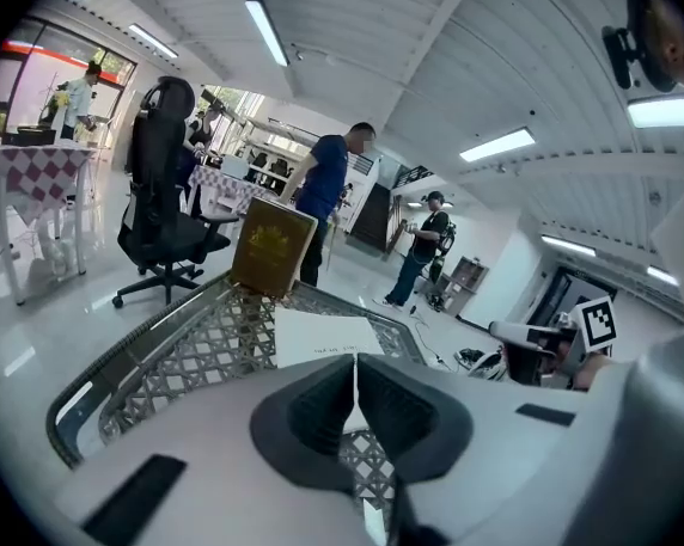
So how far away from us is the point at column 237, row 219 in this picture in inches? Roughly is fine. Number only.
36
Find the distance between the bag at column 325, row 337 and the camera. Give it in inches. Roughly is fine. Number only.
16
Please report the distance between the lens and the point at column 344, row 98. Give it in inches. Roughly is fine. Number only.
97
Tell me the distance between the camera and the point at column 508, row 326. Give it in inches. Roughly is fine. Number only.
7
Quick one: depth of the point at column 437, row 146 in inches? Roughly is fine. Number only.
105
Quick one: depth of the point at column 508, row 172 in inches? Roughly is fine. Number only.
74
